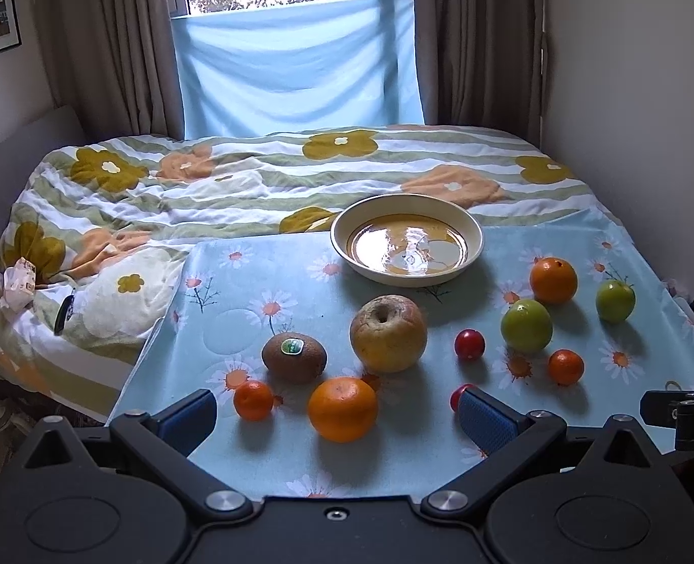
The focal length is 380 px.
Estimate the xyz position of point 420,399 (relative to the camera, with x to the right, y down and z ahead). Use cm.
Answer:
(6.9, 10.8, 33.4)

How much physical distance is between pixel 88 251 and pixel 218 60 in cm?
111.2

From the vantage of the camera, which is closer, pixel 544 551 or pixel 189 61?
pixel 544 551

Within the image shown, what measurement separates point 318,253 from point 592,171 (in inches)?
47.06

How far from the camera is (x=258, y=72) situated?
1.52 metres

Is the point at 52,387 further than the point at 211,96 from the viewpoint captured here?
No

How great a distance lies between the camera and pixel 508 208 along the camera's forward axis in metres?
0.92

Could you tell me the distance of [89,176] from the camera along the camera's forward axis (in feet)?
3.49

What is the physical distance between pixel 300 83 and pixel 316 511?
70.96 inches

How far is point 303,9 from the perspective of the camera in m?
1.35

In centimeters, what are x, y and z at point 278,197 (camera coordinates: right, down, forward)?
(-19.5, -24.4, 105.8)

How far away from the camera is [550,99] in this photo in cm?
131.4

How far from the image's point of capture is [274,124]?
1.67m

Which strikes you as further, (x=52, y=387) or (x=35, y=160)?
(x=35, y=160)

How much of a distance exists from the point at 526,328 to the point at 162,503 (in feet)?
1.17

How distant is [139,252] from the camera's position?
870 mm

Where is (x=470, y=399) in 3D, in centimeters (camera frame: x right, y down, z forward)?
(4.5, 4.2, 12.8)

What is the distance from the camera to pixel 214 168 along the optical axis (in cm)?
124.0

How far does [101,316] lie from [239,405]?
0.60m

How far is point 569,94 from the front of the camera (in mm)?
1172

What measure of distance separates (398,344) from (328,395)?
76mm

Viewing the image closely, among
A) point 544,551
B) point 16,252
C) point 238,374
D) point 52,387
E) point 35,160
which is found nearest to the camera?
point 544,551

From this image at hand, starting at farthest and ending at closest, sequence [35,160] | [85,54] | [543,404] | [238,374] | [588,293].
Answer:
[85,54]
[35,160]
[588,293]
[238,374]
[543,404]
